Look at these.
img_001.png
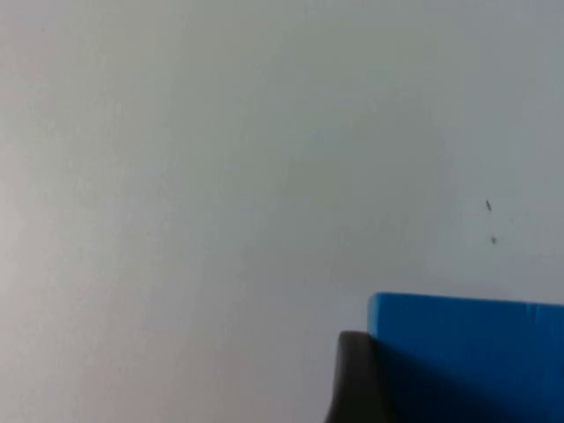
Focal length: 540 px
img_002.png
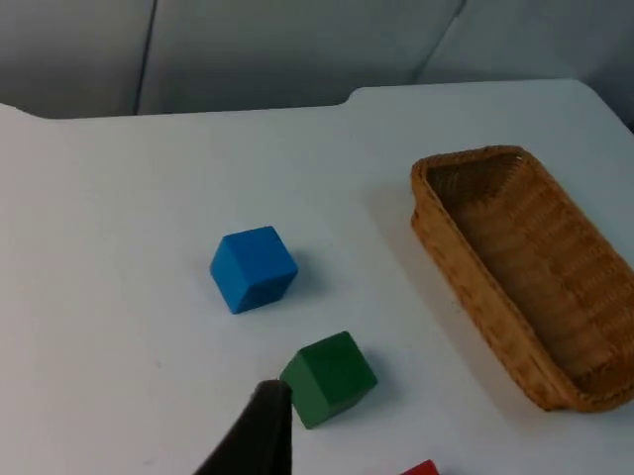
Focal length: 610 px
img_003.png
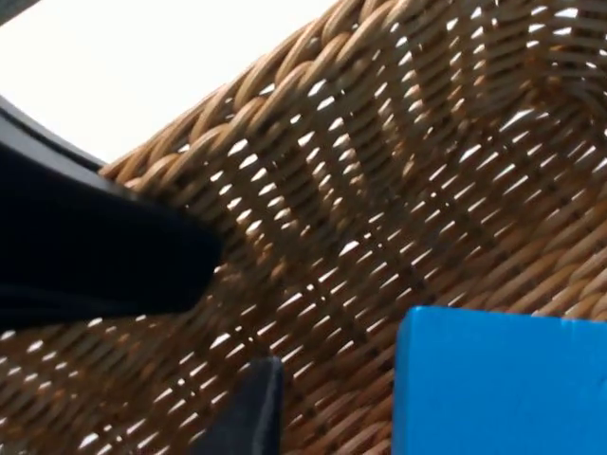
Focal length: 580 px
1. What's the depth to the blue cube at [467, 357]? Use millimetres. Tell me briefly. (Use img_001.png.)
107 mm or so.
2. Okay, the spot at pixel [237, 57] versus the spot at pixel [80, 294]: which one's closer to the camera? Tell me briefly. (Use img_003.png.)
the spot at pixel [80, 294]
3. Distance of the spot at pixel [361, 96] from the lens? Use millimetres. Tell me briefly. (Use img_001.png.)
About 177 mm.
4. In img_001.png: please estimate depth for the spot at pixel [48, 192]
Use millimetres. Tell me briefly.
Maybe 188 mm.
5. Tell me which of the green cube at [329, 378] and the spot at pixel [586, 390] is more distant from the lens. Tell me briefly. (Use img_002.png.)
The farther one is the spot at pixel [586, 390].
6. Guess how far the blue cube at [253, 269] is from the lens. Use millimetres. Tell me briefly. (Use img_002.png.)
I'd say 499 mm.
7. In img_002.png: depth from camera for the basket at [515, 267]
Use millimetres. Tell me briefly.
686 mm, roughly.
